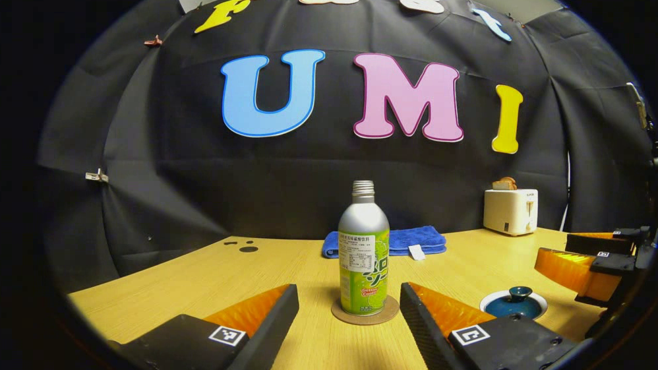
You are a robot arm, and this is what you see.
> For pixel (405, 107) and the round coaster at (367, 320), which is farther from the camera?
Pixel (405, 107)
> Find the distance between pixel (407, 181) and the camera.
63.0cm
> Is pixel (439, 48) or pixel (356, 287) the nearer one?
Pixel (356, 287)
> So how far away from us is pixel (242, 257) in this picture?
49.0cm
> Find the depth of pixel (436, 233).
53.5cm
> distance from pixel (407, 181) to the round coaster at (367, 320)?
50.3cm
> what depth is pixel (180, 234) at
65.4cm
